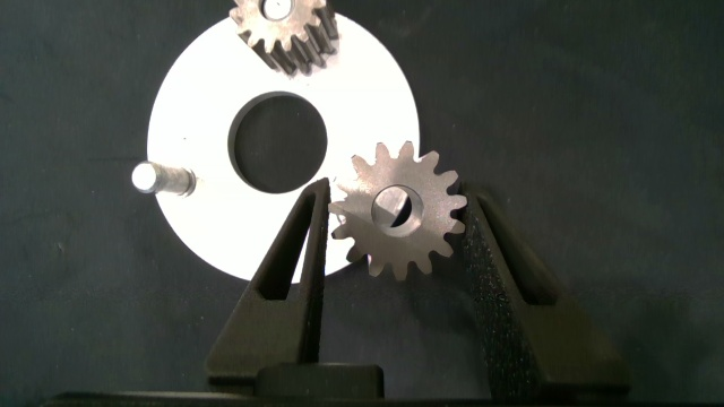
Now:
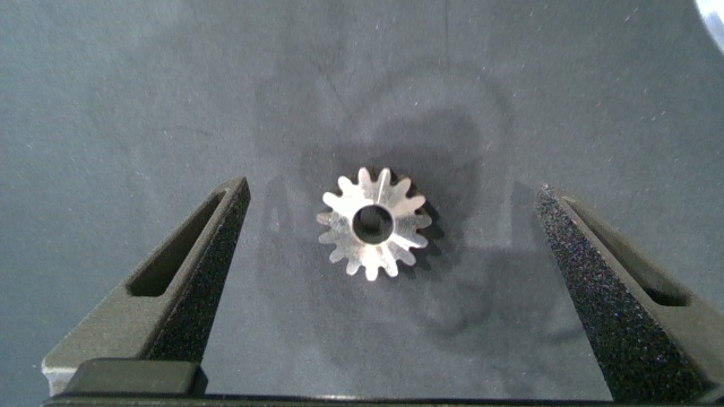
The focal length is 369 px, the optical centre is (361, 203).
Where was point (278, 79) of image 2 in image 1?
out of view
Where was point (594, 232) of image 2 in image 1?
on the gripper
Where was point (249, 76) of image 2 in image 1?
out of view
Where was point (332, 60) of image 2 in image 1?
out of view
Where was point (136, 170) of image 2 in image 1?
out of view
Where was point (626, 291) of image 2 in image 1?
on the gripper
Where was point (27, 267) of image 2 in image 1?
out of view
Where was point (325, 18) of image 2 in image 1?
out of view
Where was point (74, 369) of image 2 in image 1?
on the gripper
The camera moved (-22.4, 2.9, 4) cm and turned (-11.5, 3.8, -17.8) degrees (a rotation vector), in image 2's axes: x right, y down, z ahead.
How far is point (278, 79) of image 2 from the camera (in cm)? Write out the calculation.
Same point in image 1: out of view, so can't triangulate
Depth by eye ~ 15.3 cm
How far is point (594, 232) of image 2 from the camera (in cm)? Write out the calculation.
Same point in image 1: it moves with the camera, so can't triangulate
Depth by eye ~ 9.9 cm
